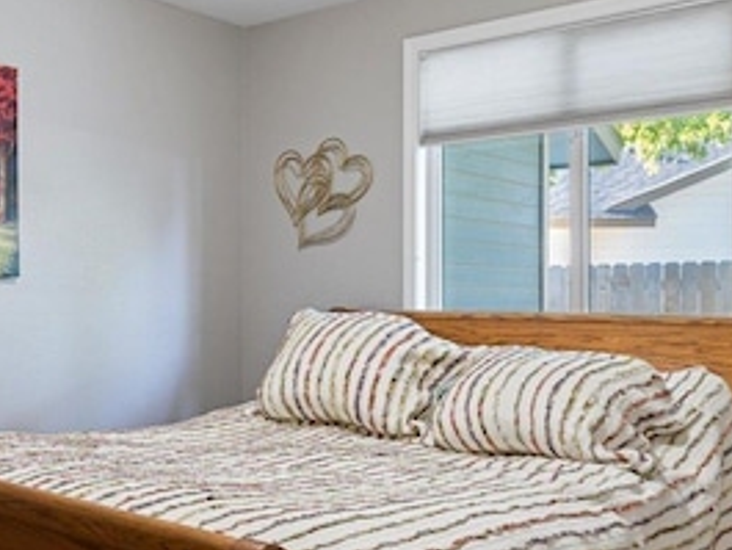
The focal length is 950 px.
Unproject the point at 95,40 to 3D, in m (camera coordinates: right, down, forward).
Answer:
(-1.06, -0.92, 3.58)

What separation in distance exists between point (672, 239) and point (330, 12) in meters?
1.65

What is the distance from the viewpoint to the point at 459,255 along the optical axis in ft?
12.8

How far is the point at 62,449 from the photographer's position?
92.7 inches

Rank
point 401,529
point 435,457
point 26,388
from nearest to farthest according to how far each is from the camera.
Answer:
1. point 401,529
2. point 435,457
3. point 26,388

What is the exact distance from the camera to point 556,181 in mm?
3704

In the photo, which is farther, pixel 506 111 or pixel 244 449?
pixel 506 111

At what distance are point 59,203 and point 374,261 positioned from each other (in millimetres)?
1287

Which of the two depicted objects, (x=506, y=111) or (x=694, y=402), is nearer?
(x=694, y=402)

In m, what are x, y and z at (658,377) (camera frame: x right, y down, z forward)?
(0.78, 0.28, 2.78)

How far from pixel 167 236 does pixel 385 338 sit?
1194mm

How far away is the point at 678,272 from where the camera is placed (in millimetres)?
3435

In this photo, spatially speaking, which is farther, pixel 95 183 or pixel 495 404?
pixel 95 183

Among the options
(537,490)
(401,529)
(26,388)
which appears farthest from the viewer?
(26,388)

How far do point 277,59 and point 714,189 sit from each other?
72.8 inches

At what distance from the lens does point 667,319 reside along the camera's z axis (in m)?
3.13

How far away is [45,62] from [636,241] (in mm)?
2212

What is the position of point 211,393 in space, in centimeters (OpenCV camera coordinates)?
(-69, 53, 413)

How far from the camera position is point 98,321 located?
11.7 feet

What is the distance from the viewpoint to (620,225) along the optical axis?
11.8 feet

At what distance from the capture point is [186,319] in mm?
3985

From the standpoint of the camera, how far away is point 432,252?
3897 mm

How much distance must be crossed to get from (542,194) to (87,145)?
1734 mm
